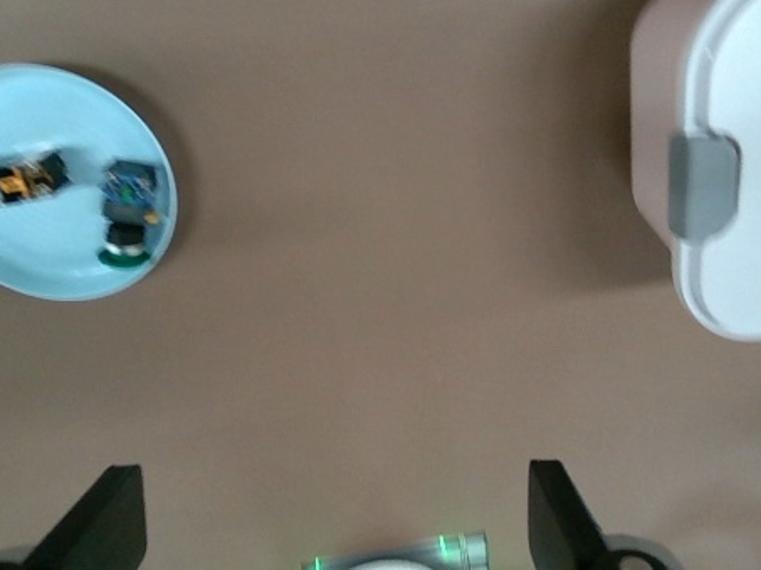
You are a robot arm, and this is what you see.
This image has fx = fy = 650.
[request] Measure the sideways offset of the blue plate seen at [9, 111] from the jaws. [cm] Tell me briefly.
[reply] From here, 26.4 cm to the left.
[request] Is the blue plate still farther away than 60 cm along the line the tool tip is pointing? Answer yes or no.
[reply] no
